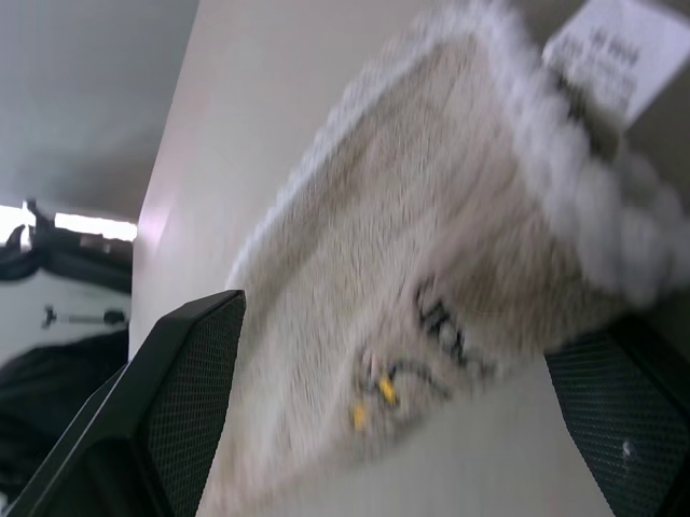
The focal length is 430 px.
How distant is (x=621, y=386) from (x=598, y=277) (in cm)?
1.7

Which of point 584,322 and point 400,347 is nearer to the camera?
point 584,322

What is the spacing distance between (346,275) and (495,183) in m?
0.07

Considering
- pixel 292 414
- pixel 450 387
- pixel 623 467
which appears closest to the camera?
pixel 623 467

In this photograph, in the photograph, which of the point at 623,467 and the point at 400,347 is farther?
the point at 400,347

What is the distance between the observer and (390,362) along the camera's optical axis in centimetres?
10.0

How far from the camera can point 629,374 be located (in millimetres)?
63

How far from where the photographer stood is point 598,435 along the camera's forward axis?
2.74 inches

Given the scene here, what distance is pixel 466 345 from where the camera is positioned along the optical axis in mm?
78

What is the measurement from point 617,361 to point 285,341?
0.13 metres

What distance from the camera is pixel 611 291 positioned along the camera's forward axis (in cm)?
6.4

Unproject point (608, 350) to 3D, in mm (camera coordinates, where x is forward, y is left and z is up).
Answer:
(66, -42, -14)

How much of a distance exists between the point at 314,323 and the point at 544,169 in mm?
103

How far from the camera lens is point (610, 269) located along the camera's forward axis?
6.3 cm

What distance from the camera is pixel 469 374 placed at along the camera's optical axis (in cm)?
8.4

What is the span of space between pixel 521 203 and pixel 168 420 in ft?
0.21

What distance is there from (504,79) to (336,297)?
82mm

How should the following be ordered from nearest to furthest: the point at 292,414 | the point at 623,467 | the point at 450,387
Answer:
1. the point at 623,467
2. the point at 450,387
3. the point at 292,414

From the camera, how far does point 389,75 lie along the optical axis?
12.4 cm

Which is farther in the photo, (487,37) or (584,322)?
(487,37)

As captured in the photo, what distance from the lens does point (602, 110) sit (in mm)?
75

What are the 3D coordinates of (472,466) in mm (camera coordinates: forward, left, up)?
(95, -30, -47)

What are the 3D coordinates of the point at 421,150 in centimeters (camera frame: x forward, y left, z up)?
(11.1, -2.1, 2.9)
